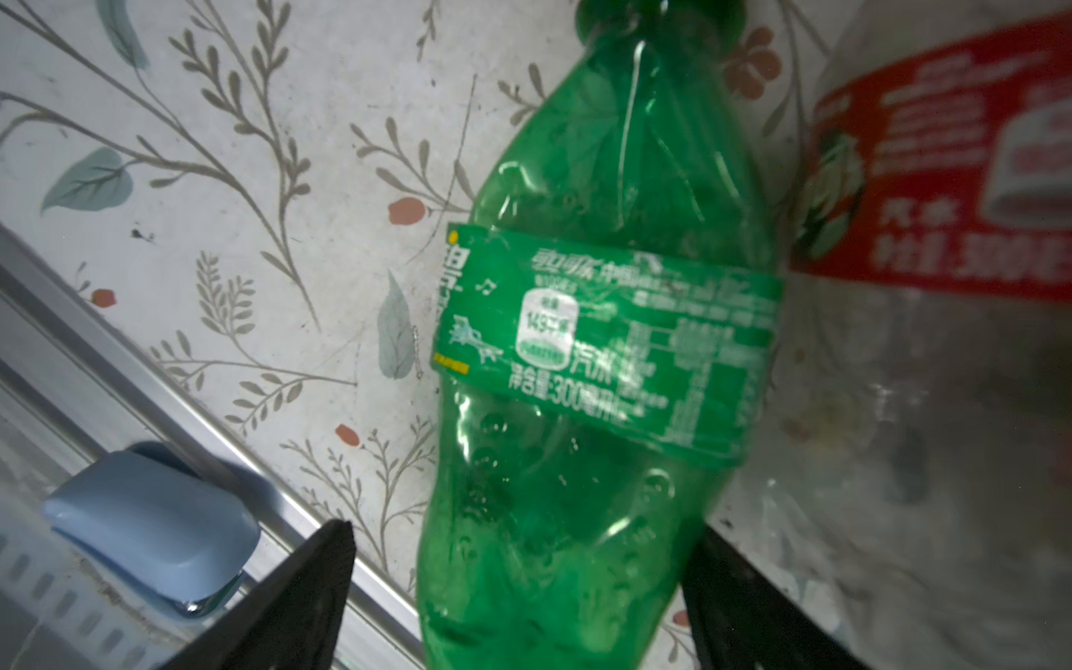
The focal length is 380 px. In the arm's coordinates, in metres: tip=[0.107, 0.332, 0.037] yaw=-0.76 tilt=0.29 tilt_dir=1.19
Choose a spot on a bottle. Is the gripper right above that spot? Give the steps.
Bottle: at (913, 436)
Going straight down, the gripper lands at: (522, 475)
Gap right in the image ~ 0.112 m
Gap up in the image ~ 0.018 m
Image right, in the arm's axes = (cos(yaw), sin(yaw)) = (cos(-0.76), sin(-0.76)) = (0.725, -0.689)
Image up, in the arm's axes = (-sin(yaw), cos(yaw)) = (0.689, 0.725)
Move = gap right * image right + gap up * image up = 0.112 * (0.725, -0.689) + 0.018 * (0.689, 0.725) = (0.094, -0.064) m
Goal = tip + move = (0.107, 0.332) + (0.094, -0.064) = (0.201, 0.268) m
Distance to move = sqrt(0.094**2 + (-0.064)**2) = 0.114 m
Lined up (within 0.02 m)? 0.114 >= 0.02, so no
